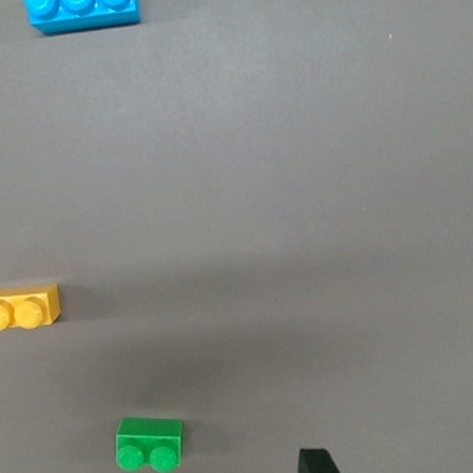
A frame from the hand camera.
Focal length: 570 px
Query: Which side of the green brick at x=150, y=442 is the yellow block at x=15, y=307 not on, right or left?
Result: right
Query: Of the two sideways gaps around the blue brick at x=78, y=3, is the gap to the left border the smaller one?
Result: yes
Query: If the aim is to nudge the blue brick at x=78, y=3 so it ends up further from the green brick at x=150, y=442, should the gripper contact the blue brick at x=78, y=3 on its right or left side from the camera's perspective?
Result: right
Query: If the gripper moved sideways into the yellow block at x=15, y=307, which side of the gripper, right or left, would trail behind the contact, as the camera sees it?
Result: right
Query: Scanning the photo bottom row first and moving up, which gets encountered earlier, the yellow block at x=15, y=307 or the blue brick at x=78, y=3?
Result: the yellow block
